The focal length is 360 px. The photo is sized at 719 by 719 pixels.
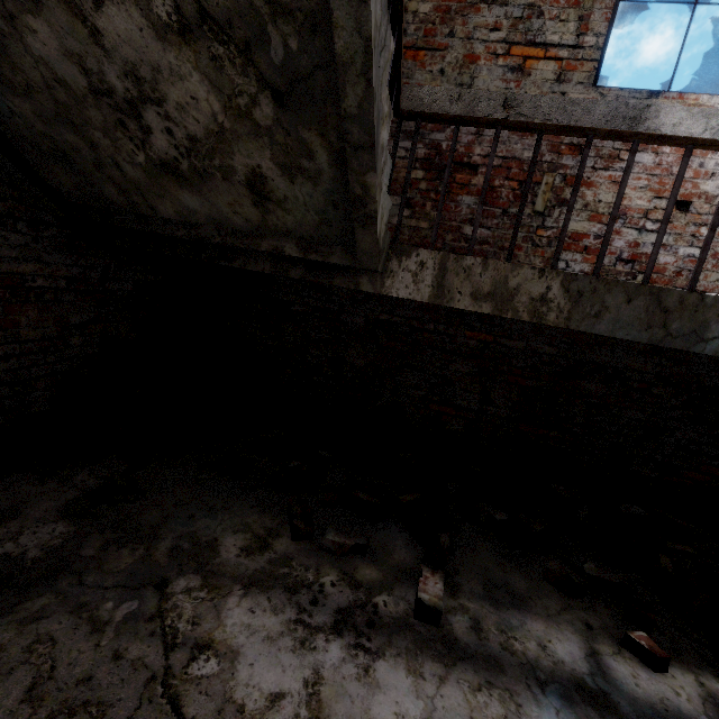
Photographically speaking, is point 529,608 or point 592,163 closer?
point 529,608

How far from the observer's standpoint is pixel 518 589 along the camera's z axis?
2.05 meters

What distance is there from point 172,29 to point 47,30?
0.60 m

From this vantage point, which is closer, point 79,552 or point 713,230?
point 79,552

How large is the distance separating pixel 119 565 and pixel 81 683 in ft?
1.76

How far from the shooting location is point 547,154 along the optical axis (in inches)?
134

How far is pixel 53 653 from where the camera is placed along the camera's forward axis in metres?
1.33

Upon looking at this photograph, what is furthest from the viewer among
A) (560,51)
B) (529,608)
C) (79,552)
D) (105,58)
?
(560,51)

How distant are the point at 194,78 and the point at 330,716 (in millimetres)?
2519

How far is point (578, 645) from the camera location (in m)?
1.76

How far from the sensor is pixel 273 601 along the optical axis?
1.70m

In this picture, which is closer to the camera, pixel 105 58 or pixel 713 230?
pixel 105 58

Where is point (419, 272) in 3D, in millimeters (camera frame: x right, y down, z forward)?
(381, -552, 2281)

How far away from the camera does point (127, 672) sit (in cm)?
132

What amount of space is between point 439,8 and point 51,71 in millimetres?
3427

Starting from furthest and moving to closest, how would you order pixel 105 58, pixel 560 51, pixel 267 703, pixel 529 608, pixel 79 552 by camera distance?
1. pixel 560 51
2. pixel 529 608
3. pixel 79 552
4. pixel 105 58
5. pixel 267 703

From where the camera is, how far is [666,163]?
3219 millimetres

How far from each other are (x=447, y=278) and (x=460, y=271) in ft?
0.27

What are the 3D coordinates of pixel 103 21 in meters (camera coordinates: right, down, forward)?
(-0.98, -1.30, 1.38)

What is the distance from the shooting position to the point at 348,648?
1547 millimetres

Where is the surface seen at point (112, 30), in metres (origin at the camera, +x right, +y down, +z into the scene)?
(-0.96, -1.28, 1.40)

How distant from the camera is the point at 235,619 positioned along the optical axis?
62.4 inches

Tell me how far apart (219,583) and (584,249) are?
396 cm
